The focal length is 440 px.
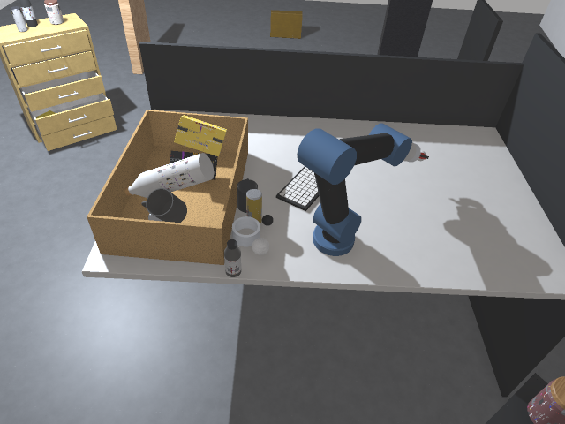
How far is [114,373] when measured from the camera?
188.7cm

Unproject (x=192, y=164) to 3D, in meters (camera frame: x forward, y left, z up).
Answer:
(1.350, 0.275, 0.145)

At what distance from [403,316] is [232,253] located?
120.0 cm

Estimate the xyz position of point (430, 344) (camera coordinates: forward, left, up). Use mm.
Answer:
(2055, -691, -621)

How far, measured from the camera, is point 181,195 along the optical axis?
162.6 cm

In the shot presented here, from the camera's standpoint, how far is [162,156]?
70.33 inches

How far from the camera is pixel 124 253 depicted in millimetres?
1400

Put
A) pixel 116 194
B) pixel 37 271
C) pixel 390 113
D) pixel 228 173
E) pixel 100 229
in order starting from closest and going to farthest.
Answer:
pixel 100 229, pixel 116 194, pixel 228 173, pixel 390 113, pixel 37 271

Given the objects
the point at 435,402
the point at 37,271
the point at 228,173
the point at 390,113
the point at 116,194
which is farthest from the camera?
the point at 37,271

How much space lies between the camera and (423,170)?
5.940 ft

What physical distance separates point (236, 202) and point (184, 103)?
702 millimetres

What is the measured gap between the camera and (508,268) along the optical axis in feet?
4.76

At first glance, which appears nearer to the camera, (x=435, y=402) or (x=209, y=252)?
(x=209, y=252)

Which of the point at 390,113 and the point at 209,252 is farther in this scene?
the point at 390,113

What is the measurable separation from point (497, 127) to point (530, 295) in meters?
0.95

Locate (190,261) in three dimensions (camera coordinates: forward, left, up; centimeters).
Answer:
(140.4, 29.5, -15.7)

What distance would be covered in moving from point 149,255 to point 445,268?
0.96m

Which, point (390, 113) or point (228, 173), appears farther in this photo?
point (390, 113)

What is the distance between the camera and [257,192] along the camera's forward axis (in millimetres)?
1464

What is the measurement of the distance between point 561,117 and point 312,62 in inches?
38.27

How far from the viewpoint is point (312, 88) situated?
1.95 meters

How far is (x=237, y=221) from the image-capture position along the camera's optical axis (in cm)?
148.3

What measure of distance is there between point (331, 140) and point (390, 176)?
720mm
